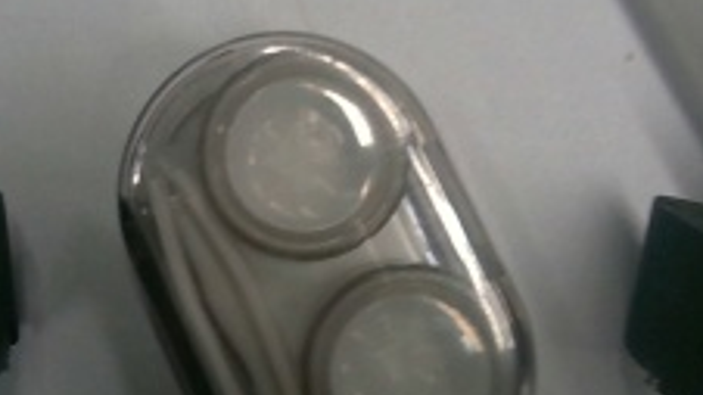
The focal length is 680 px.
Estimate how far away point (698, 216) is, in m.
0.08
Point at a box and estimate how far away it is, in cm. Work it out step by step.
Pixel: (359, 259)
Opposite edges: (174, 361), (472, 212)
Size in the image = sqrt((472 - 174)**2 + (361 - 212)**2) = 333 px
Physical size ~ 4.3 cm
Depth = focal length * physical size / size in the image = 680 * 4.3 / 333 = 8.8 cm
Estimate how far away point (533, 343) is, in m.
0.10
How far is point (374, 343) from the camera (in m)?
0.08
